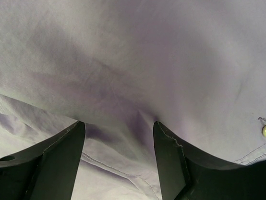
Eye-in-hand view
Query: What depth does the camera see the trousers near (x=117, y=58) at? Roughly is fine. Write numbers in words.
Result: five inches
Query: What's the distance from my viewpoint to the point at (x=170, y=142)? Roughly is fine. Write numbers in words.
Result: four inches
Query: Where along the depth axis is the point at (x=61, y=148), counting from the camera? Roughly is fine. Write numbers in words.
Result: four inches
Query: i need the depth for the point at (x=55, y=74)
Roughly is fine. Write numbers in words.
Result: five inches
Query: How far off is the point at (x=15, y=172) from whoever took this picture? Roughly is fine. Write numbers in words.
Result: two inches
